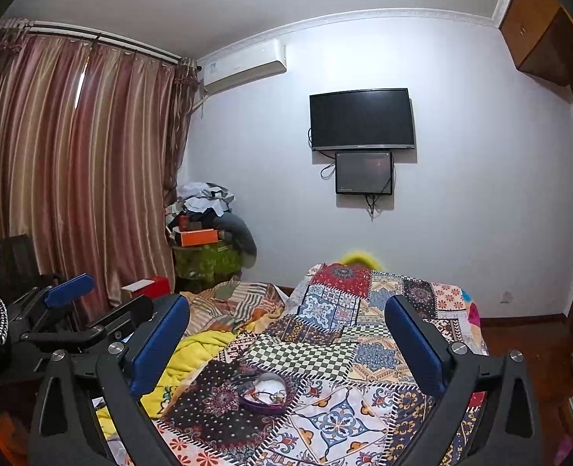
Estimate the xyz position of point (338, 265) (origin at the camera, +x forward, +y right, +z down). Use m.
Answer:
(1.065, 0.235, 0.150)

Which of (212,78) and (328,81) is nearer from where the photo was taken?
(328,81)

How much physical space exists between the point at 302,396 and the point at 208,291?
1063 millimetres

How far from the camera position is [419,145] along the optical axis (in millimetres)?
1352

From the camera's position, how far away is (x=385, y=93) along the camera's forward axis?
1.32 metres

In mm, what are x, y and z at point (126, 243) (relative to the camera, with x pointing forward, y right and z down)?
(1572, -1258, 88)

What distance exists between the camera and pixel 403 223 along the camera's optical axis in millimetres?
1492

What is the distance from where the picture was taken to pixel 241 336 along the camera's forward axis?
0.63m

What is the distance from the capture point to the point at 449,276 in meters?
1.39

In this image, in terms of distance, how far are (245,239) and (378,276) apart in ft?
3.94

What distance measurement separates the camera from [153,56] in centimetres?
155.7

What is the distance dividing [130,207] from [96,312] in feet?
2.85

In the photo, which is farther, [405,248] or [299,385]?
[405,248]

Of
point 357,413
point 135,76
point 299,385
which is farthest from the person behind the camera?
point 135,76

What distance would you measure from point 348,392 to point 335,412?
51mm

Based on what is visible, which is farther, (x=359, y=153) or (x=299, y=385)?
(x=359, y=153)

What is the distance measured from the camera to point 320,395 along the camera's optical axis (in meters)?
0.40

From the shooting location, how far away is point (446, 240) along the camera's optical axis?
4.499 ft

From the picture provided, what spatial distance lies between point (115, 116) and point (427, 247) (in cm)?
260.8

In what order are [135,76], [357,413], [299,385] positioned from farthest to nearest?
[135,76], [299,385], [357,413]

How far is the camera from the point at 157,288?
47.21 inches

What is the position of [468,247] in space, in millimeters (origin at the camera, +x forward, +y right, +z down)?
(1299, 1267, 105)

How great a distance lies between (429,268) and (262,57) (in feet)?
6.84
